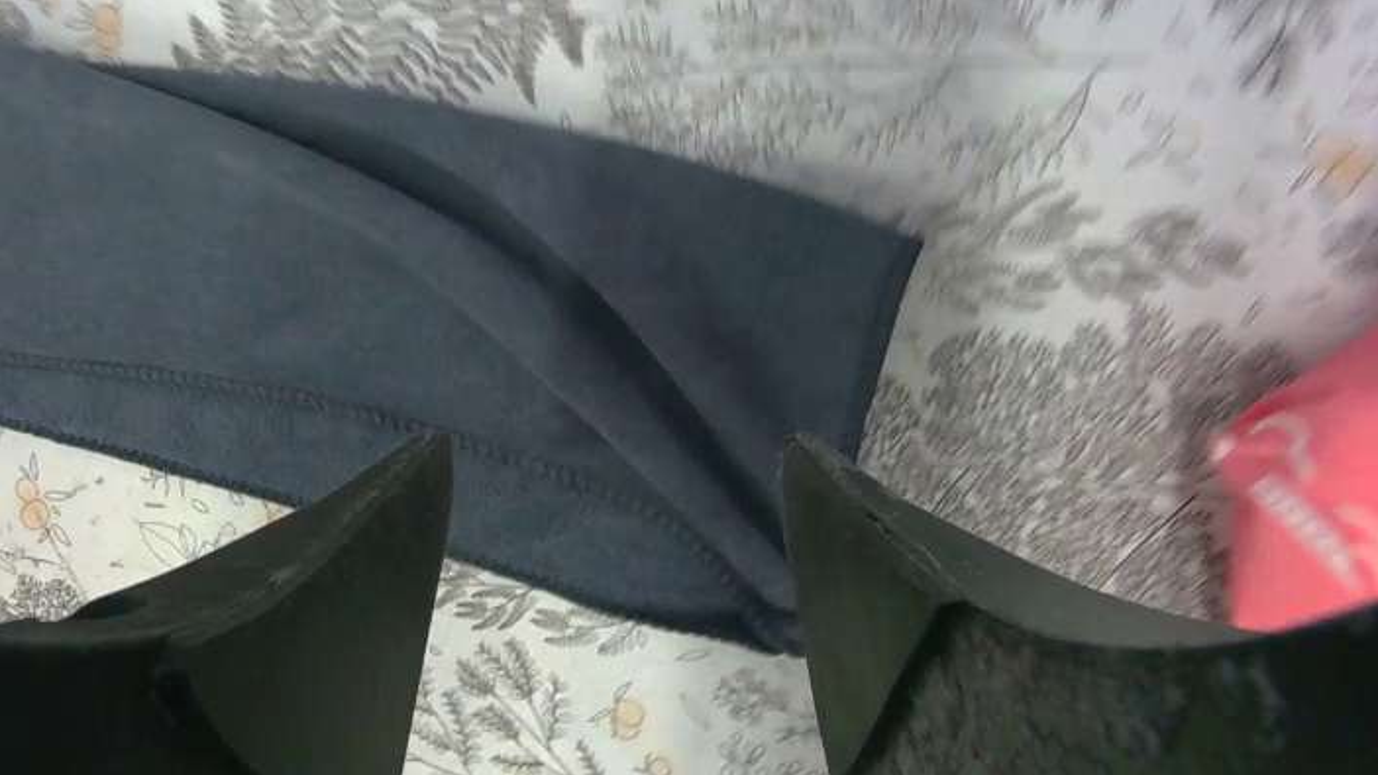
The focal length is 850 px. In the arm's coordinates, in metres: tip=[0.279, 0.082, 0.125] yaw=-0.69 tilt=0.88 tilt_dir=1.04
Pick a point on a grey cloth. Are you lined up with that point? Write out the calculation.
Grey cloth: at (220, 275)
Where the gripper would land, going straight down: (686, 400)
Offset right in the picture ≈ -0.164 m
Offset up in the picture ≈ 0.040 m
Picture right, in the arm's axes = (cos(yaw), sin(yaw)) = (cos(-0.69), sin(-0.69)) = (0.771, -0.637)
Picture up, in the arm's axes = (-sin(yaw), cos(yaw)) = (0.637, 0.771)
Move = offset right · picture right + offset up · picture up = -0.164 · (0.771, -0.637) + 0.040 · (0.637, 0.771) = (-0.101, 0.135) m
Goal = tip + move = (0.279, 0.082) + (-0.101, 0.135) = (0.178, 0.217) m
Distance to move = √((-0.101)² + 0.135²) = 0.169 m
Lined up (within 0.02 m)? 0.169 ≥ 0.02, so no
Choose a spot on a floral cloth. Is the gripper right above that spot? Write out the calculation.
Floral cloth: at (1086, 65)
Where the gripper would land, going straight down: (686, 400)
Offset right in the picture ≈ 0.113 m
Offset up in the picture ≈ 0.097 m
Picture right, in the arm's axes = (cos(yaw), sin(yaw)) = (cos(-0.69), sin(-0.69)) = (0.771, -0.637)
Picture up, in the arm's axes = (-sin(yaw), cos(yaw)) = (0.637, 0.771)
Move = offset right · picture right + offset up · picture up = 0.113 · (0.771, -0.637) + 0.097 · (0.637, 0.771) = (0.149, 0.003) m
Goal = tip + move = (0.279, 0.082) + (0.149, 0.003) = (0.428, 0.085) m
Distance to move = √(0.149² + 0.003²) = 0.149 m
Lined up (within 0.02 m)? 0.149 ≥ 0.02, so no
